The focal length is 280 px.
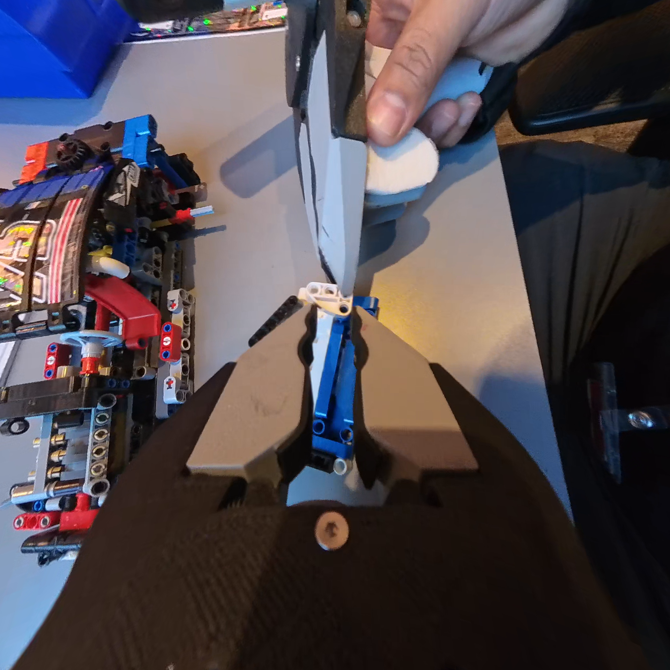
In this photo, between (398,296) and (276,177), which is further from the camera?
(276,177)

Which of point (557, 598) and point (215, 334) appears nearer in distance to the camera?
point (557, 598)

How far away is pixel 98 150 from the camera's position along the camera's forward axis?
6.77 inches

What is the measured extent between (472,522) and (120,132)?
10.06 inches

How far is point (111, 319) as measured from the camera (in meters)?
0.19

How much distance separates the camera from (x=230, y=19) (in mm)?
253

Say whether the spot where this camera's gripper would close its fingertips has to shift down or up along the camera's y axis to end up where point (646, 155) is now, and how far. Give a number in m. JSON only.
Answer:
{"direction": "up", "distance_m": 0.167}

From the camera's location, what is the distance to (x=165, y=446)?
6.8 cm

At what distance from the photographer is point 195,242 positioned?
8.04 inches

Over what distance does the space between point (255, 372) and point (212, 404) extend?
0.02 m

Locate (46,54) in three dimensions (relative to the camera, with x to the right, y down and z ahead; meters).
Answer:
(-0.224, -0.218, 0.218)

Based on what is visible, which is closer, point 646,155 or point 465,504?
point 465,504

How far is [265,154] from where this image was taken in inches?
8.36

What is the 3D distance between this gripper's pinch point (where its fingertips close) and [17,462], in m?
0.23

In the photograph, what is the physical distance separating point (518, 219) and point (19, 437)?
436 millimetres

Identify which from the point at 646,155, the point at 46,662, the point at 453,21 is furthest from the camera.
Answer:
the point at 646,155

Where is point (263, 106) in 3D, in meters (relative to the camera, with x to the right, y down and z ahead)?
(-0.057, -0.181, 0.223)

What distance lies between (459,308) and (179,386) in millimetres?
171

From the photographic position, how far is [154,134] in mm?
176

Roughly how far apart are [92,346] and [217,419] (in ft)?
0.35

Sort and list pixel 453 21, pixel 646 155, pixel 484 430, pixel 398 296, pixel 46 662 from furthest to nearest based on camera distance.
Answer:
pixel 646 155 → pixel 398 296 → pixel 453 21 → pixel 484 430 → pixel 46 662

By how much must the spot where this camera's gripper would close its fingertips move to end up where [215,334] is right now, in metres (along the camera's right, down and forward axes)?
(-0.078, 0.014, 0.033)

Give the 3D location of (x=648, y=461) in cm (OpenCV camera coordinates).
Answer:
(18.8, 7.6, 16.8)

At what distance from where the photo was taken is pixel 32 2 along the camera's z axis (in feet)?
0.67

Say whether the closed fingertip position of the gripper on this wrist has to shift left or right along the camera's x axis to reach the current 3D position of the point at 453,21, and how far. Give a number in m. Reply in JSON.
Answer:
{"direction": "right", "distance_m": 0.046}

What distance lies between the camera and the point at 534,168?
10.68 inches

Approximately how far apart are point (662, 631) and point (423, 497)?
0.913 ft
